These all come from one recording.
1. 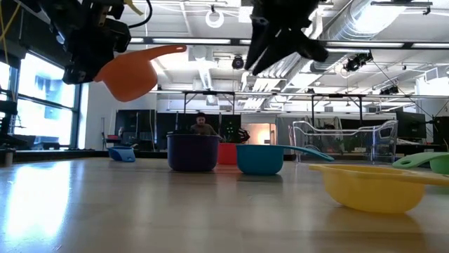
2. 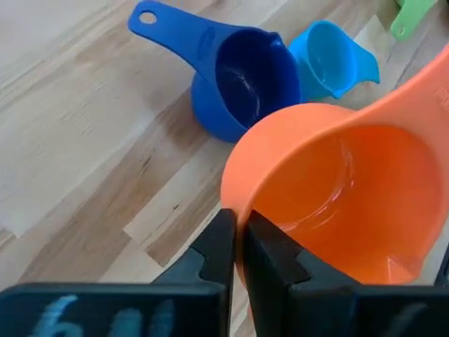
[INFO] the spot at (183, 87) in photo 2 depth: 256 mm
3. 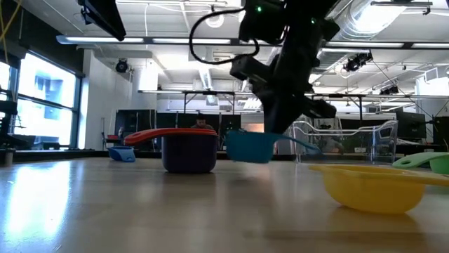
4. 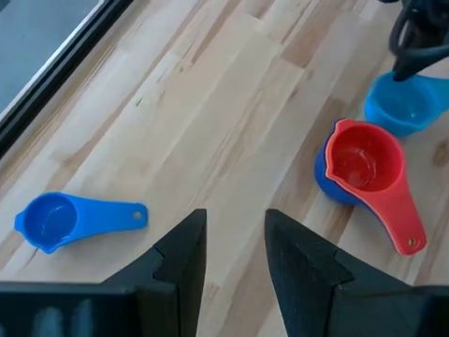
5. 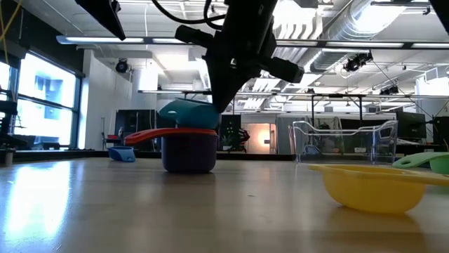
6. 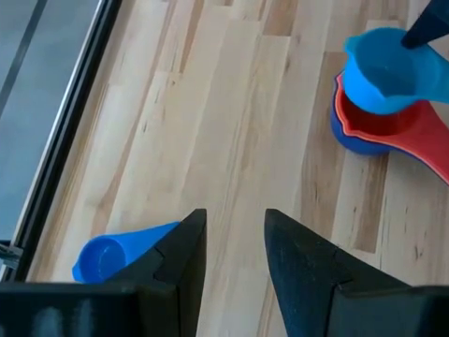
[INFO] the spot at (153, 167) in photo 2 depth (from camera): 235 mm
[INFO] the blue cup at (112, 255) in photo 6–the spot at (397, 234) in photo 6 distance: 316 mm
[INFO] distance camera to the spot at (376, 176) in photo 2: 130 mm
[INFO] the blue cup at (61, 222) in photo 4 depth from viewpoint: 335 mm
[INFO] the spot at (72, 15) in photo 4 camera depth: 1522 mm
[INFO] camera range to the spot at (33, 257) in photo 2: 188 mm
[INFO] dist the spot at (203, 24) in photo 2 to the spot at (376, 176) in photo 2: 153 mm
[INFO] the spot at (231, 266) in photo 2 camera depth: 67 mm
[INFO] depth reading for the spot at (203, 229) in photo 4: 89 mm
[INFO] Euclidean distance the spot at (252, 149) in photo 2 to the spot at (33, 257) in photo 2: 166 mm
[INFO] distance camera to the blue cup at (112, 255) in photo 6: 356 mm
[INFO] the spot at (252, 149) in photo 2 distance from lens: 110 mm
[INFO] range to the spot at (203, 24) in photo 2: 210 mm
